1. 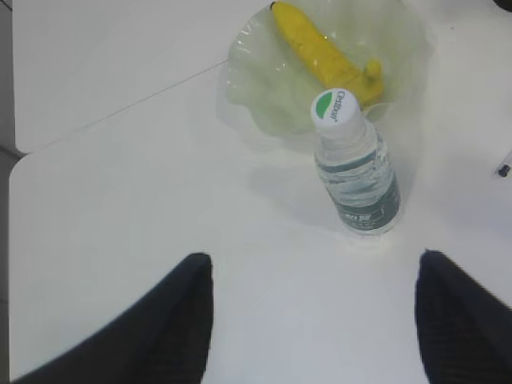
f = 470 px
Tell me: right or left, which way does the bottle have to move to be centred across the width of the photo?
Left.
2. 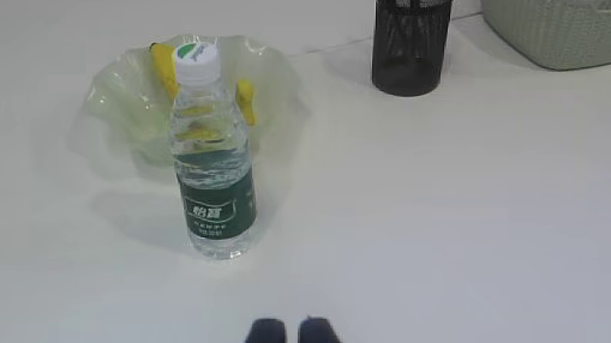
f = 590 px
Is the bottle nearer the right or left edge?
Left.
